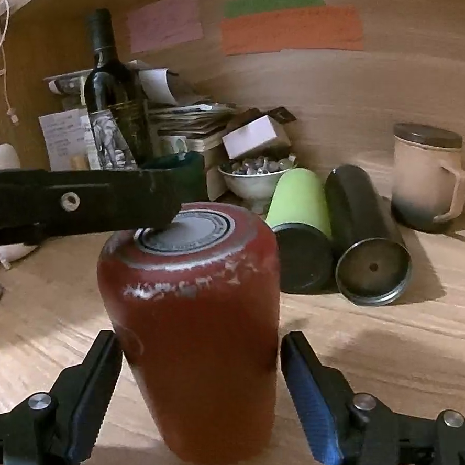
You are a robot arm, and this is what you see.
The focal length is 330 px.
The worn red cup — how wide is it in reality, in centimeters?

Around 5.2 cm, I'd say.

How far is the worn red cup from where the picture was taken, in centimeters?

Maybe 8.5 cm.

